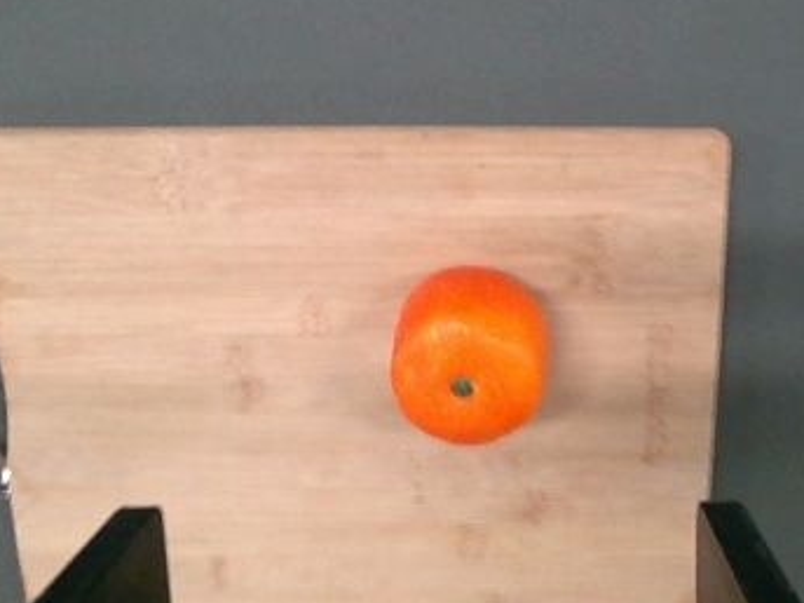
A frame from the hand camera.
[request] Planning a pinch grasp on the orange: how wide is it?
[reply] 6.3 centimetres.
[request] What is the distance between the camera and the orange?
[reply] 35.1 centimetres.
